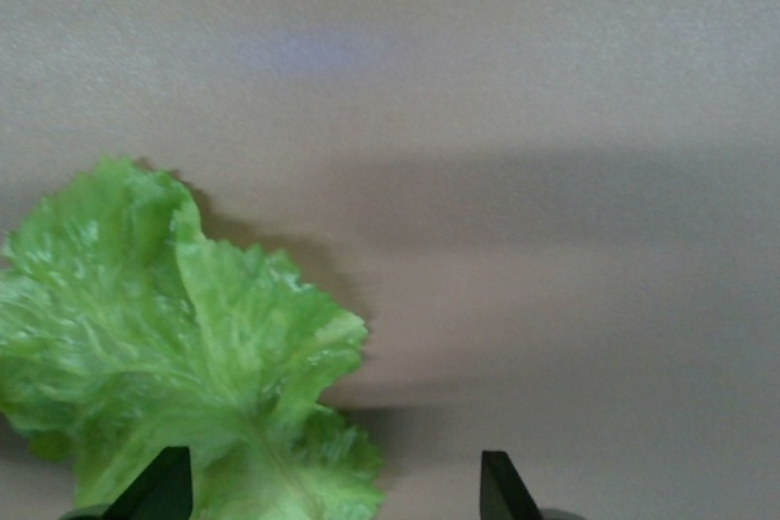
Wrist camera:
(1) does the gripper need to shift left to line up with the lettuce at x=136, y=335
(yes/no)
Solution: Yes
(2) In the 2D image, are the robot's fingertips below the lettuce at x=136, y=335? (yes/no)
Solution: Yes
